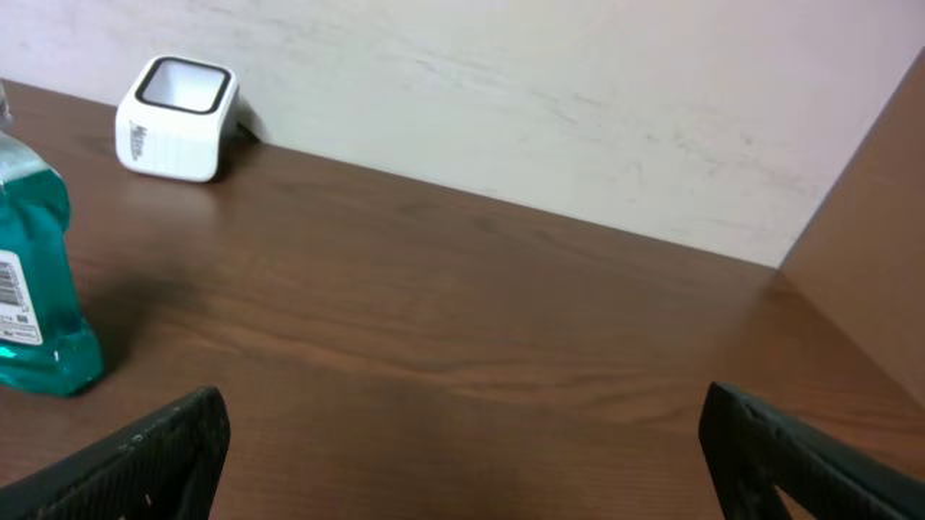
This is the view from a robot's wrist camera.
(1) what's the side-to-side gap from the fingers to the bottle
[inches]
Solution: left 7.8
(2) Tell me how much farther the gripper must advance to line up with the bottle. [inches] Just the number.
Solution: 4.4
